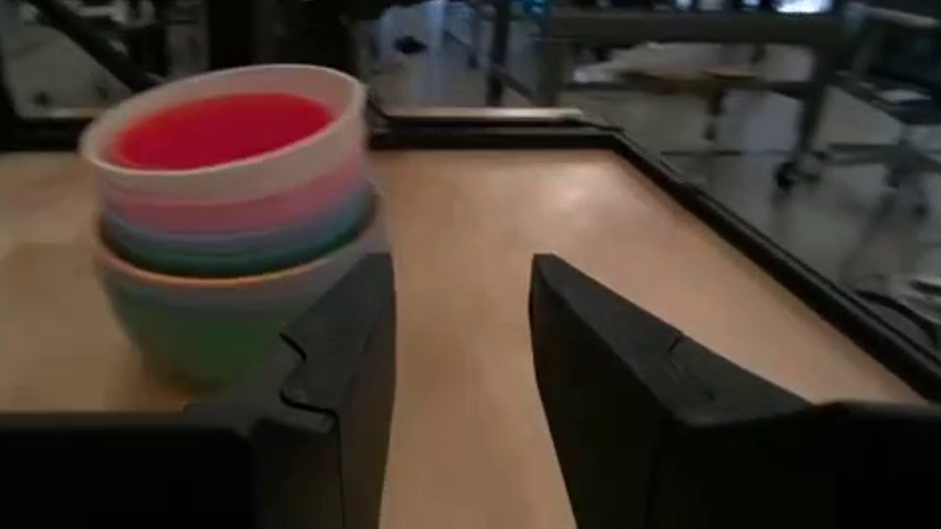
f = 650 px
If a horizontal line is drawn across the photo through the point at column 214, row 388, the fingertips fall above it.
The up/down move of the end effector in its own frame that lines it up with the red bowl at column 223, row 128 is 62 mm down.
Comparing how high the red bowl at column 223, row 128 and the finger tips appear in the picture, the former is higher.
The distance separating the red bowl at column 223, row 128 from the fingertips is 326 mm.
